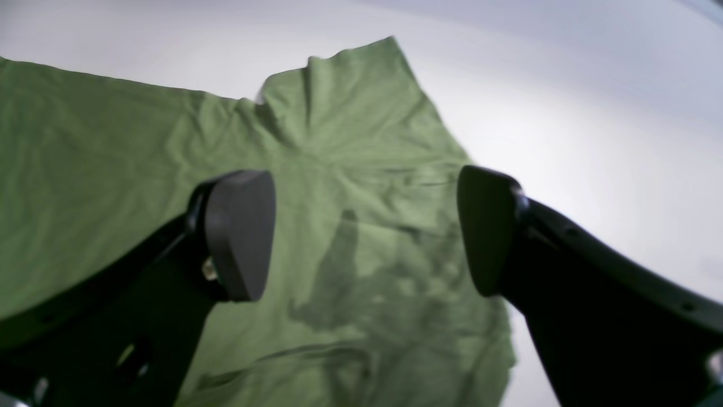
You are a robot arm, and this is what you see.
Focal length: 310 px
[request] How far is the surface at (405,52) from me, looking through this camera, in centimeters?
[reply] 38.4
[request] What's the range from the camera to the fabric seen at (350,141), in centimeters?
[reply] 33.6
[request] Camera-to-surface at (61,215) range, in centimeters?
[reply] 29.0
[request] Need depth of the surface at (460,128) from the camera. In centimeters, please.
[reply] 34.8
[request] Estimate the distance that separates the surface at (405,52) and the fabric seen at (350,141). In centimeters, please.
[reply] 14.6
